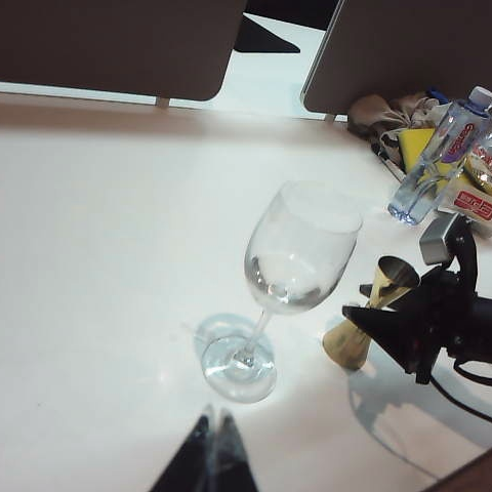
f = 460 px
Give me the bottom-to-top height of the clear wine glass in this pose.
I'd say 20.0 centimeters.
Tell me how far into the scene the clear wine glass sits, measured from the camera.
32.1 centimeters, roughly.
